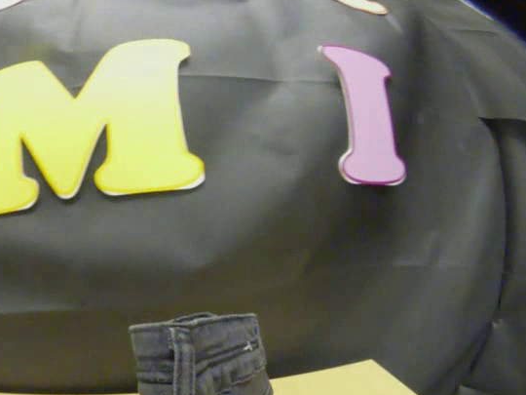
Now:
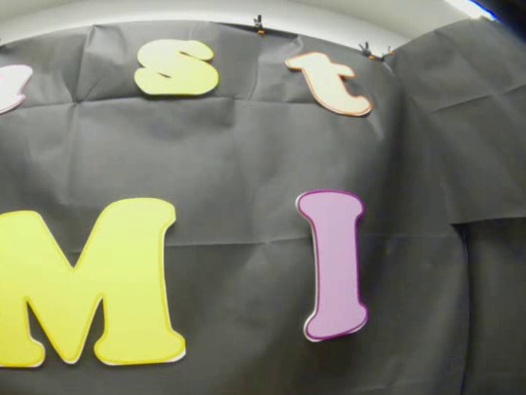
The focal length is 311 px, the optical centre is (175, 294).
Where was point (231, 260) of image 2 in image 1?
[252, 93]
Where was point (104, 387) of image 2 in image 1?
[105, 225]
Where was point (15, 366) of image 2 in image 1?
[3, 212]
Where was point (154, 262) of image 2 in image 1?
[166, 88]
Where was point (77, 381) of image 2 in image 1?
[74, 221]
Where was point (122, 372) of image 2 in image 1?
[127, 204]
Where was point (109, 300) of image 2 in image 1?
[114, 125]
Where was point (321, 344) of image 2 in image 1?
[358, 192]
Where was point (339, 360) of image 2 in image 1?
[375, 225]
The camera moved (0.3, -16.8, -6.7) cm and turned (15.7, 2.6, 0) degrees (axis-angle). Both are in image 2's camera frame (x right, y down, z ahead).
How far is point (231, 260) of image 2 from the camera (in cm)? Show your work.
Match in image 1: (252, 93)
Lens distortion: too large to triangulate
Estimated depth ~ 52.7 cm
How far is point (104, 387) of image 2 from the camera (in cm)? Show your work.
Match in image 1: (105, 225)
Lens distortion: too large to triangulate
Estimated depth ~ 49.9 cm
